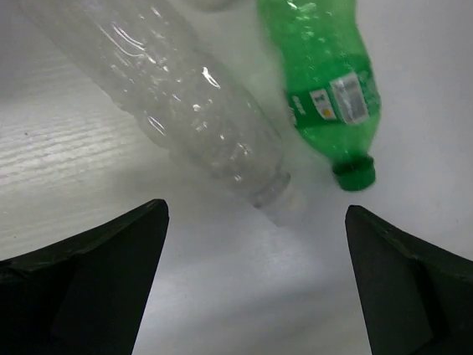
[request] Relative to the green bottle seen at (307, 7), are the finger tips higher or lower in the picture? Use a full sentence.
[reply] The finger tips are lower in the picture.
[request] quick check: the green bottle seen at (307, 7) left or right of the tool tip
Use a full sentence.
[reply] To reach the green bottle seen at (307, 7), the hand has to go right.
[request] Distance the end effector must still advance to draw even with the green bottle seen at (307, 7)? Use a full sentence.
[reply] The gripper's remaining advance to be level with the green bottle seen at (307, 7) is 11.9 cm.
